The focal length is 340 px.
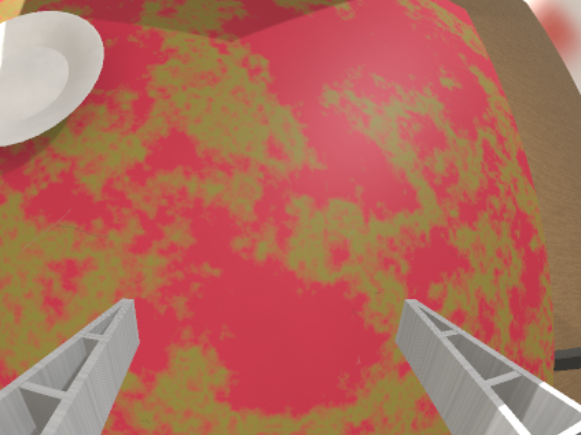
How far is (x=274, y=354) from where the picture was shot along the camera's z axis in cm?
20.3

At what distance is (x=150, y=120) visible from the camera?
22.5 cm

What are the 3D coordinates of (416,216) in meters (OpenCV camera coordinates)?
(0.107, 0.000, 0.276)

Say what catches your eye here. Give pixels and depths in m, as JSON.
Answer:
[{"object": "plate", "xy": [22, 78], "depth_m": 0.193}]

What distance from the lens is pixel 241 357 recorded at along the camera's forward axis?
196 mm

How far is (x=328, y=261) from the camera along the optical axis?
9.28 inches

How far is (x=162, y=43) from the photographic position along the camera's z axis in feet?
0.821

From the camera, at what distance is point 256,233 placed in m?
0.225

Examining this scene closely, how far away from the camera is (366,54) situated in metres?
0.328

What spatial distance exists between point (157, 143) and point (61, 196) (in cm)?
7.7

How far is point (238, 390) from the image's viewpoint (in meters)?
0.189

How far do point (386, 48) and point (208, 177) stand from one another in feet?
0.859

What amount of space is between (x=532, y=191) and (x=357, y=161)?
264 mm

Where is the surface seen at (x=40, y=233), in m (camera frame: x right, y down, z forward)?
(-0.156, 0.014, 0.175)
